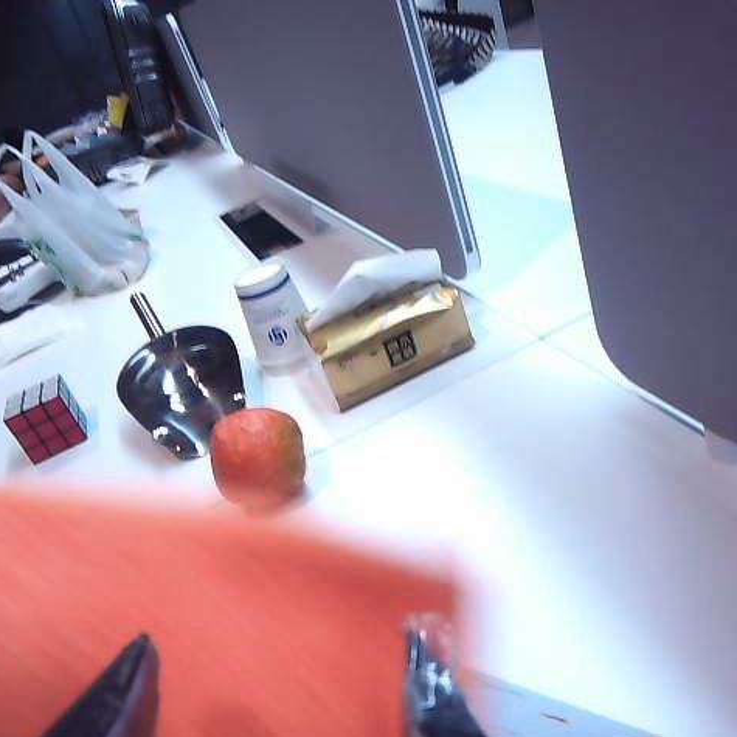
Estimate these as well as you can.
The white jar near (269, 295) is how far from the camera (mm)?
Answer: Approximately 675 millimeters.
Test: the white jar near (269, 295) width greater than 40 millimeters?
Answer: Yes
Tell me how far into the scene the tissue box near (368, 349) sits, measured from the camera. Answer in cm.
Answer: Depth: 59.0 centimeters.
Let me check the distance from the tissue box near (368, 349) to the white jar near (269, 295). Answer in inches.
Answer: My estimate is 5.4 inches.
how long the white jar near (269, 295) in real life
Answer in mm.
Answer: I'd guess 99 millimeters.
